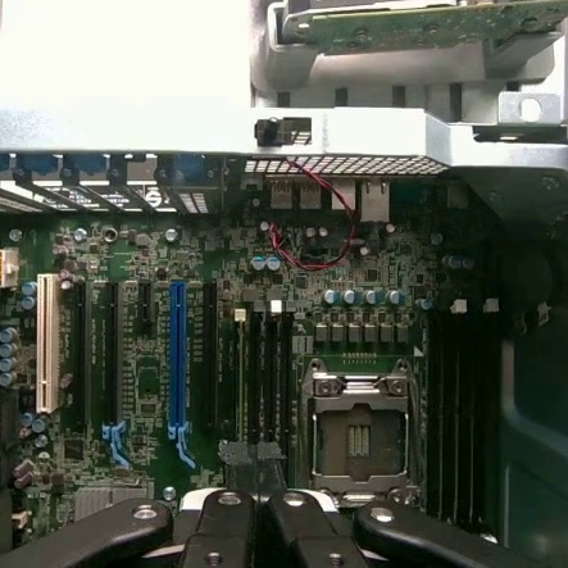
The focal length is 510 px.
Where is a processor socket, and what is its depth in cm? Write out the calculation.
Pixel: (355, 435)
Opposite edges: (311, 437), (407, 431)
Apparent size = sqrt((407 - 311)^2 + (437 - 431)^2) = 96 px
Actual size ≈ 6.2 cm
Depth = focal length * actual size / apparent size = 510 * 6.2 / 96 = 32.9 cm
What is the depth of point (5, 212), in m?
0.314
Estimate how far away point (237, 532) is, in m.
0.085
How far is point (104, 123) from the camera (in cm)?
17.5
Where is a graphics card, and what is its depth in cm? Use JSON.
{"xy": [432, 22], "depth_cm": 27.9}
